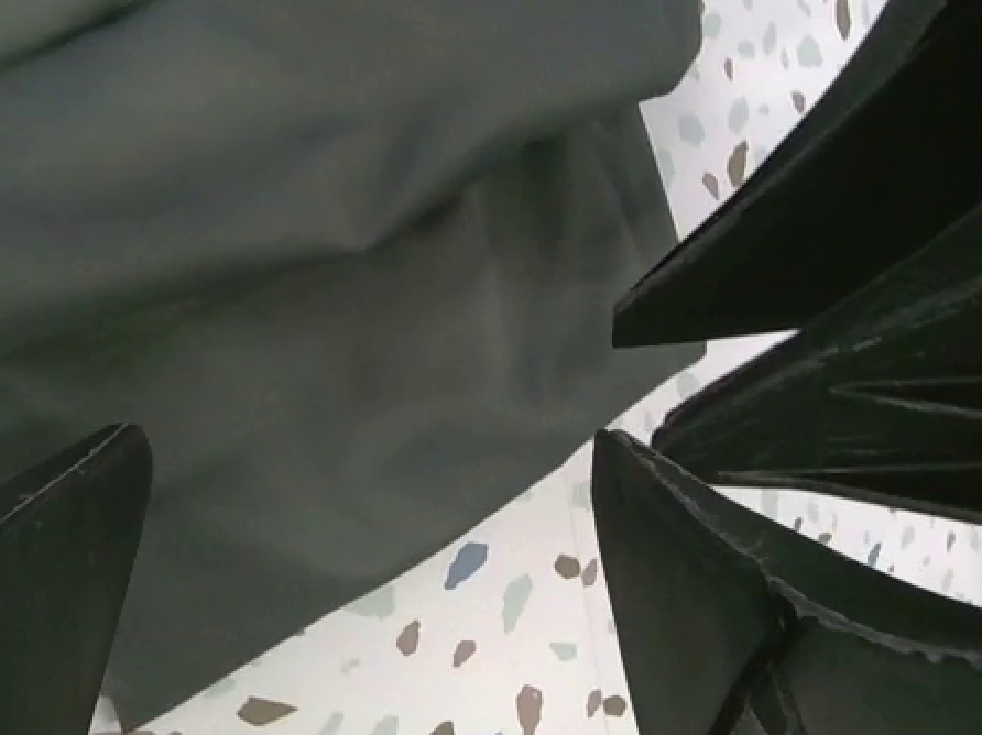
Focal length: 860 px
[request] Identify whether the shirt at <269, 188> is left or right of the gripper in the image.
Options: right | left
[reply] left
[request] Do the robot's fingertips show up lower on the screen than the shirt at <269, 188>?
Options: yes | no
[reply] yes
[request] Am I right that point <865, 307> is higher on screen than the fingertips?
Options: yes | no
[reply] yes
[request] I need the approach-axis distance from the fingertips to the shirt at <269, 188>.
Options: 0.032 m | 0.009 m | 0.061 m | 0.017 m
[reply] 0.061 m
